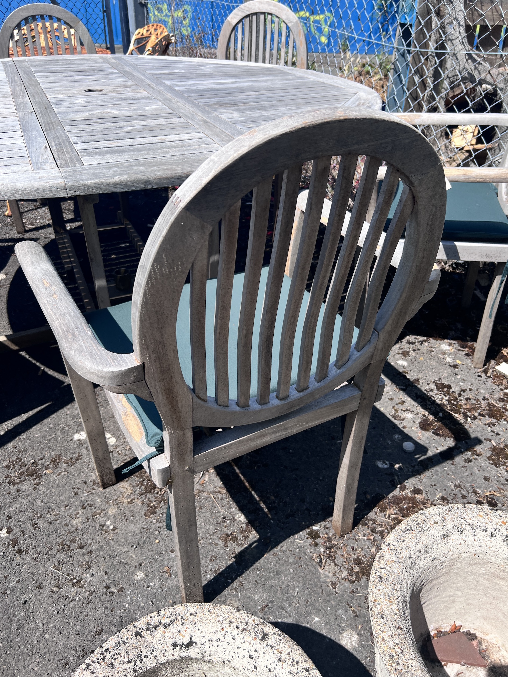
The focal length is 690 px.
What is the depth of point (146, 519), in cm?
163.5
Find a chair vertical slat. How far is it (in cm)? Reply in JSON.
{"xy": [301, 269], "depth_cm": 105.9}
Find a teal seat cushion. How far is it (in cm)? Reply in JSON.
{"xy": [121, 342], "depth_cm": 138.7}
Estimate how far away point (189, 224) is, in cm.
90.1
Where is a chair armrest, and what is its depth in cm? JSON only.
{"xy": [74, 323], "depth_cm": 113.8}
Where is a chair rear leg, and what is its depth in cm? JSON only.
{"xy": [355, 449], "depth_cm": 146.0}
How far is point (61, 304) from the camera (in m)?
1.182
